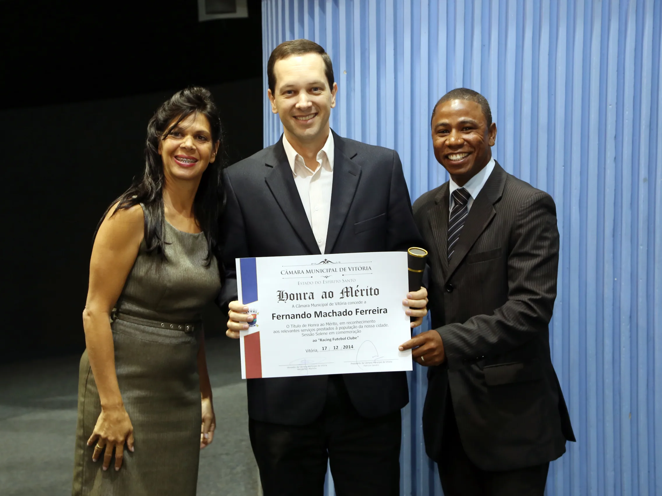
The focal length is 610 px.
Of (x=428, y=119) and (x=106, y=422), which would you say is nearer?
(x=106, y=422)

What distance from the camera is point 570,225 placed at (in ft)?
7.98

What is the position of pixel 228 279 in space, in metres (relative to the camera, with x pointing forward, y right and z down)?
(1.87, -0.31, 0.09)

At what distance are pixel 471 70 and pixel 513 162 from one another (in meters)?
0.40

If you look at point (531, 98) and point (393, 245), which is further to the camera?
point (531, 98)

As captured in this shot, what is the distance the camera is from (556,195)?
244 cm

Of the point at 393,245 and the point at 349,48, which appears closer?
the point at 393,245

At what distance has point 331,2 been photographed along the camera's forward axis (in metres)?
2.60

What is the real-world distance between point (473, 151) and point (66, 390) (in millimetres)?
4540

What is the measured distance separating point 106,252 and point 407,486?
166 centimetres

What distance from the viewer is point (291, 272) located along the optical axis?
1.66 metres

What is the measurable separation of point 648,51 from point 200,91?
5.50 feet

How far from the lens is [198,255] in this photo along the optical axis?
1.88 m

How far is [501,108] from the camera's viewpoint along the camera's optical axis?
8.02 ft

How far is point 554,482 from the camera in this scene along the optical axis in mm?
2540

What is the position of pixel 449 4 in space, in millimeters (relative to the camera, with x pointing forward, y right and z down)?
(2455, 471, -968)

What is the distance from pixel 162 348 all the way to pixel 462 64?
158cm

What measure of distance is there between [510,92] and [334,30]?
0.78 m

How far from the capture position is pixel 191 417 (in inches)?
76.7

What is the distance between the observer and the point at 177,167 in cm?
184

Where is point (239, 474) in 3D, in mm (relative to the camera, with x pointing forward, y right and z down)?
(3563, -531, 1316)
